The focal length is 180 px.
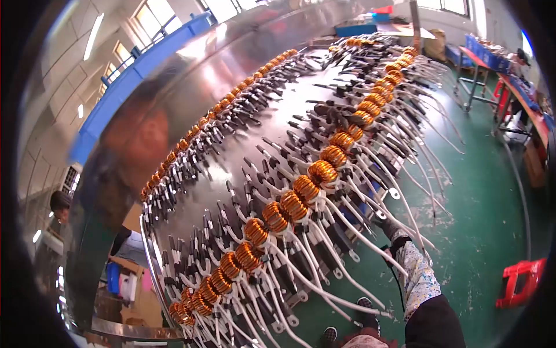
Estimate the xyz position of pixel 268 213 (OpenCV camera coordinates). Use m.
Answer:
(-0.041, 0.085, 0.372)

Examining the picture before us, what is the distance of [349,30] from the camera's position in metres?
1.459

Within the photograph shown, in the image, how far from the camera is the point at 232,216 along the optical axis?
50.0 cm

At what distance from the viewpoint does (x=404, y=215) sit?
3.537ft

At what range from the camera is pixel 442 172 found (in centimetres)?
108.8

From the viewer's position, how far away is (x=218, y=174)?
0.679 m

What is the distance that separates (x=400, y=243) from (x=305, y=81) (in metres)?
0.815

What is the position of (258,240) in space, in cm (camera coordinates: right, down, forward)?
(-6.4, 14.2, 36.1)

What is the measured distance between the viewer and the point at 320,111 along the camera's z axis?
0.509 metres

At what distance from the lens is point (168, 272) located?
427 millimetres

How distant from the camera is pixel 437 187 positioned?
1.107m

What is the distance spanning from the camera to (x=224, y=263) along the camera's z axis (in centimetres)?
34.5

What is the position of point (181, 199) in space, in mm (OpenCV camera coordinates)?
(-460, 110, 666)
